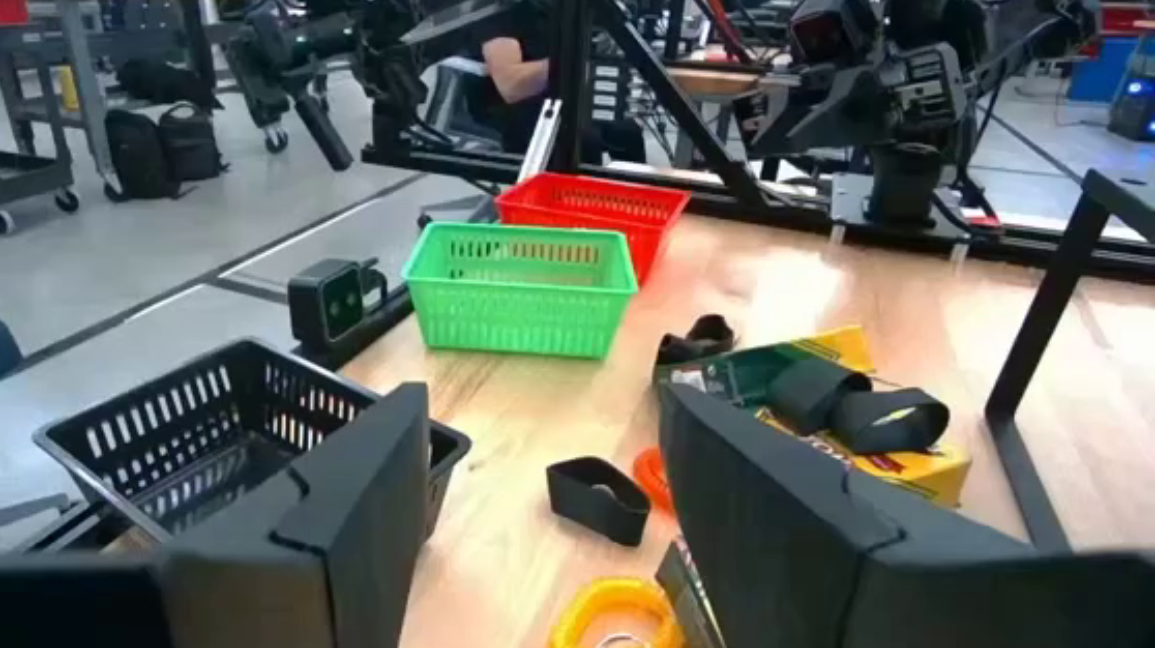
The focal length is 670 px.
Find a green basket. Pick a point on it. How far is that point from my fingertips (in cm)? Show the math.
Where the fingertips would meet: at (554, 412), depth ≈ 10.9 cm
Green basket: at (518, 288), depth ≈ 43.0 cm
Ahead = object depth - fingertip depth = 43.0 - 10.9 = 32.1 cm
Right of the fingertips ≈ 0.8 cm
Down from the fingertips ≈ -2.4 cm
Distance = √(ahead² + right² + down²) = √(32.1² + 0.8² + (-2.4)²) = 32.2 cm
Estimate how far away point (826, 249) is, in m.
0.662
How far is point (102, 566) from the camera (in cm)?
3.4
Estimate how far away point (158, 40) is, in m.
3.705
